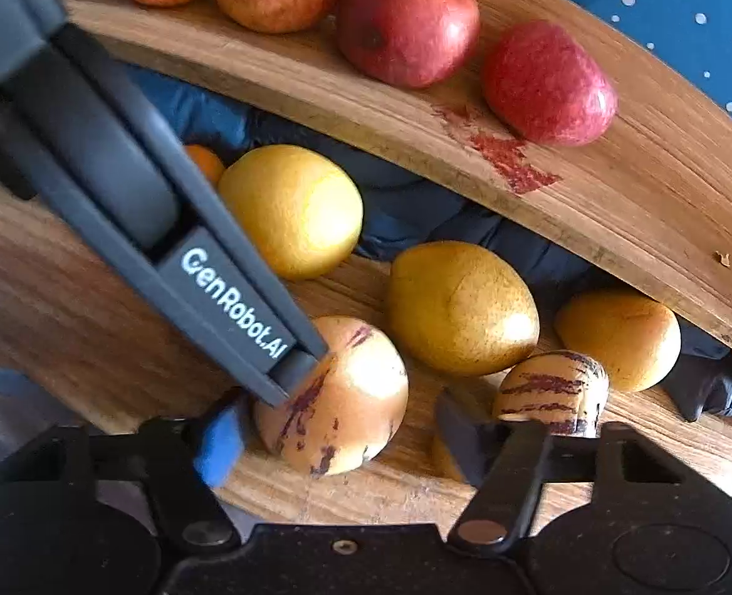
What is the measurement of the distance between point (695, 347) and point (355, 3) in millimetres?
258

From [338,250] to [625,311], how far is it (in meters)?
0.14

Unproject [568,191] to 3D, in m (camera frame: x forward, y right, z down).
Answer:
(0.199, 0.094, -0.048)

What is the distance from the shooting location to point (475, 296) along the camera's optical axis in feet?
0.56

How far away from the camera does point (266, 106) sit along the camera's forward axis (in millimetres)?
183

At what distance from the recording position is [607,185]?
21.8cm

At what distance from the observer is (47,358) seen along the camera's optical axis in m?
0.14

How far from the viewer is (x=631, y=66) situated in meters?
0.21

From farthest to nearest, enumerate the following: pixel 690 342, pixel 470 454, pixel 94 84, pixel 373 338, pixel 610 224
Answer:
pixel 690 342, pixel 610 224, pixel 373 338, pixel 470 454, pixel 94 84

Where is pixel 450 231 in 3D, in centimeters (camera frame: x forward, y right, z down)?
(22.0, 4.1, -3.1)

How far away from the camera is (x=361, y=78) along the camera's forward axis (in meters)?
0.20

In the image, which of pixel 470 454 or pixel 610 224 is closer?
pixel 470 454

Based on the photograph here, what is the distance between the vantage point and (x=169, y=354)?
16.5 centimetres

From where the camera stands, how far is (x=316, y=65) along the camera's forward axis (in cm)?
19.5

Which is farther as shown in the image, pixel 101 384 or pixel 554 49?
pixel 554 49

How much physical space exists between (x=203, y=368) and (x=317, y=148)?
0.10 meters

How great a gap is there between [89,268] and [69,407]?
0.06 m

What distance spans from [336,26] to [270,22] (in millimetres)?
31

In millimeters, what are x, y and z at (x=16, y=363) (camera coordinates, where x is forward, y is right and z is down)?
(139, -131, 26)

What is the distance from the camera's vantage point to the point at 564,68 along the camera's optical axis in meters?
0.17

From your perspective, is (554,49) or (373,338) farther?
(554,49)

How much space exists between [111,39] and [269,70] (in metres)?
0.08

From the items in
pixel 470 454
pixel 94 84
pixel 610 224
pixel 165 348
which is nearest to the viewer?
pixel 94 84
